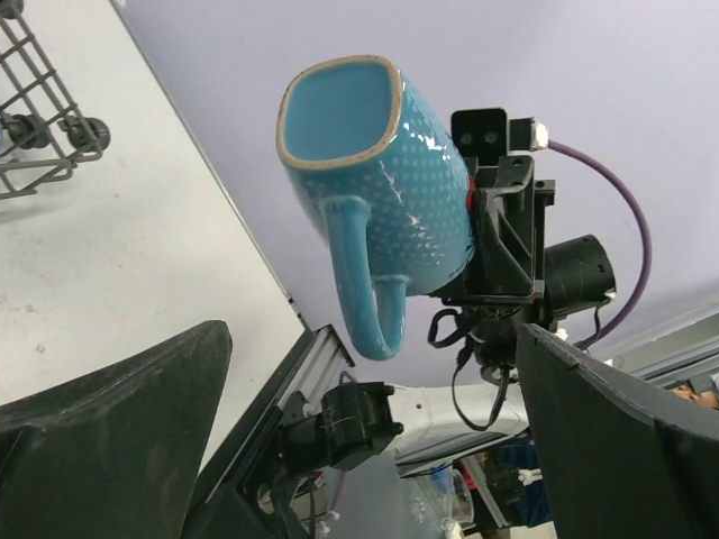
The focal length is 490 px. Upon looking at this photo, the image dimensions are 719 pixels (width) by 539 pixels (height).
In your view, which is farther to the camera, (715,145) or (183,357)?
(715,145)

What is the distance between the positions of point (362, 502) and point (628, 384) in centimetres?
71.1

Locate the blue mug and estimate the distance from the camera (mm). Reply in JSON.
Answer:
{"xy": [382, 192], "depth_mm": 179}

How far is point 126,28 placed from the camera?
71.1 cm

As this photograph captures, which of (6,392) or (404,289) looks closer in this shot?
(404,289)

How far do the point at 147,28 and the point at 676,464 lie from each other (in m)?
0.906

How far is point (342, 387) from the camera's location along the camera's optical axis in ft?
1.819

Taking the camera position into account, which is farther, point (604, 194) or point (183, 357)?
point (604, 194)

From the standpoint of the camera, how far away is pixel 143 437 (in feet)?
0.330

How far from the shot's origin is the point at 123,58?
66.9 centimetres

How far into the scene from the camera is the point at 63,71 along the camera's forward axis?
55.5cm

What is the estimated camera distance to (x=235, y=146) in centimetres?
80.8

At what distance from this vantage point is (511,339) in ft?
1.258

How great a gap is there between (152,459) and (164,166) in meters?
0.609

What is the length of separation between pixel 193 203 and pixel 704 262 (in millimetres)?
835

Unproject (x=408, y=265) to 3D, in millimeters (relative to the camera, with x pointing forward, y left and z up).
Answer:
(218, -22, 2)

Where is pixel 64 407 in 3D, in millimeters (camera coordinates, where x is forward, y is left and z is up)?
(84, 49, -23)

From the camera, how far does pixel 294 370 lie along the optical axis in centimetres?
71.5
